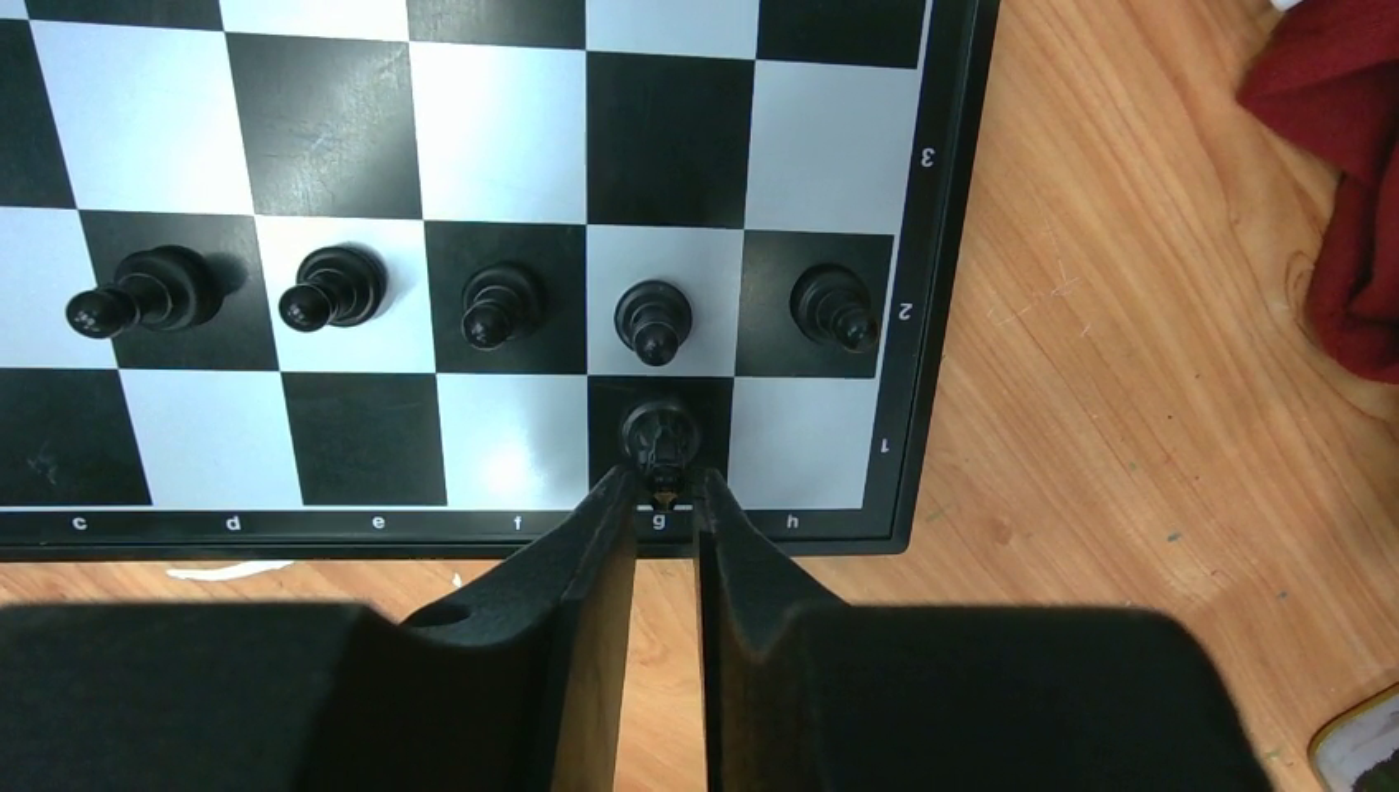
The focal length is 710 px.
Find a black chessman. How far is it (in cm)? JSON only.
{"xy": [162, 296], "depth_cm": 13.0}
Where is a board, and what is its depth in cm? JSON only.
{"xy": [711, 144], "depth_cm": 13.7}
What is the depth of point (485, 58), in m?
0.128
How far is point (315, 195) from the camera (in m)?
0.134
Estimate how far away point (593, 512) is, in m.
0.113
